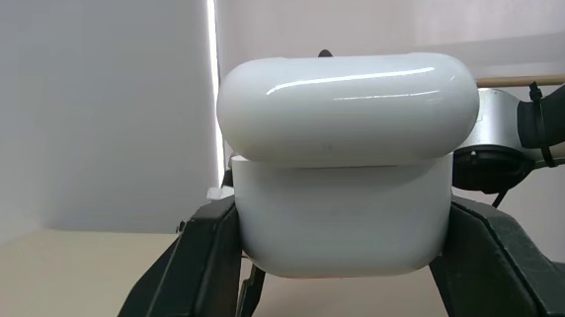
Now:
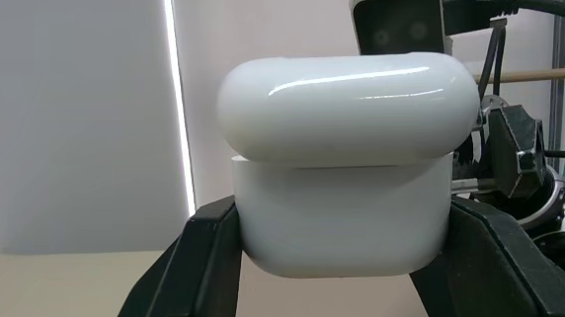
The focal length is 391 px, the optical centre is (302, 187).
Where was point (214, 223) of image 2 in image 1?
on the gripper
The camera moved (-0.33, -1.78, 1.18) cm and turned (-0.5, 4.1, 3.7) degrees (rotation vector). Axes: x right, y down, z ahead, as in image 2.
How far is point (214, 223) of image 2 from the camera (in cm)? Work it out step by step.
In image 1: it moves with the camera, so can't triangulate
Depth by eye ≈ 8.1 cm
